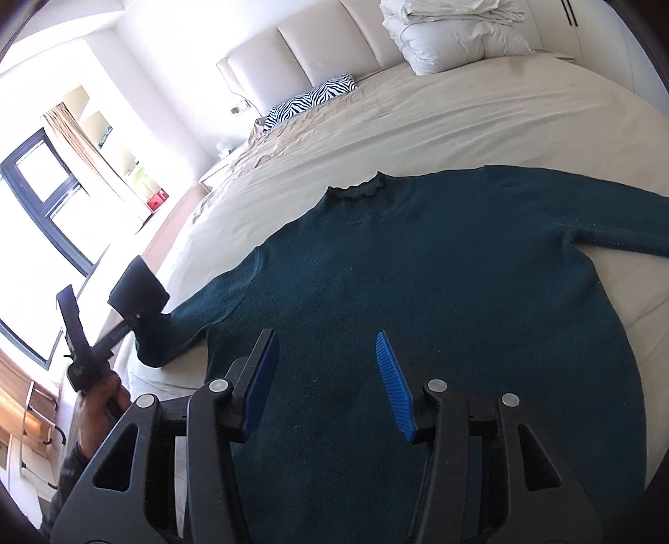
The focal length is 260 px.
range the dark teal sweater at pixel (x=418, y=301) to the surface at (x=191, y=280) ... 0.469m
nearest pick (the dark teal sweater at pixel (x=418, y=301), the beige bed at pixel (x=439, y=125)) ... the dark teal sweater
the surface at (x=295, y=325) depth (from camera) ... 0.288m
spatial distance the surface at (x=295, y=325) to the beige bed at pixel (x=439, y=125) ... 0.493m
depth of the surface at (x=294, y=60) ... 1.264m
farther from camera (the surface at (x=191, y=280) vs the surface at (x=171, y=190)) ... the surface at (x=171, y=190)
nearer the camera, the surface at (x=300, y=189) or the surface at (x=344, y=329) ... the surface at (x=344, y=329)
